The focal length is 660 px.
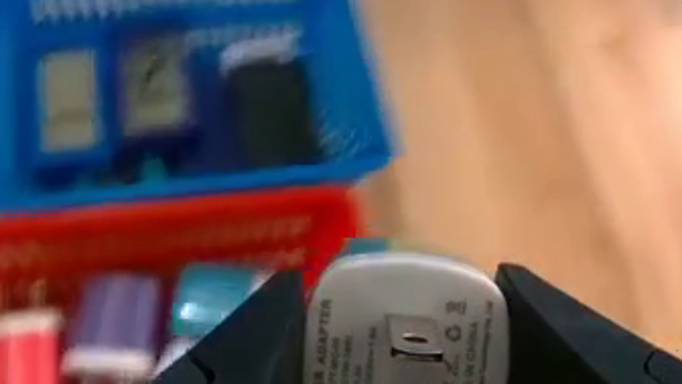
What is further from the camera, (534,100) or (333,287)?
(534,100)

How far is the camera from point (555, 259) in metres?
0.309

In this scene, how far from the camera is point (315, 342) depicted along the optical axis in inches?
3.69

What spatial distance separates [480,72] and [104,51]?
18.8 cm

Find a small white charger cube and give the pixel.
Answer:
(400, 362)

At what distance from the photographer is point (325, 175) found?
246 millimetres

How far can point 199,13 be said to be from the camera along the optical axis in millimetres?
305

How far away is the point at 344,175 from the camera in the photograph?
0.248m

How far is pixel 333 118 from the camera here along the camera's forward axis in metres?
0.295

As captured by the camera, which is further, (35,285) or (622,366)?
(35,285)

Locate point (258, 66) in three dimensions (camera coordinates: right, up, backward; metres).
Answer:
(-0.038, 0.058, -0.308)

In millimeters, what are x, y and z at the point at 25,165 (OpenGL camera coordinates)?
(-124, 10, -261)

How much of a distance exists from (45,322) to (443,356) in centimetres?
18.2

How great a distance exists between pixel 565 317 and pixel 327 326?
3.2 cm

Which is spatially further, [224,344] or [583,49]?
[583,49]

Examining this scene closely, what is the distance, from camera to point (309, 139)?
29.3cm

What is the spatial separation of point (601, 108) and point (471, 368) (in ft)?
0.959

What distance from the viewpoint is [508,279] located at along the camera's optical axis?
99mm
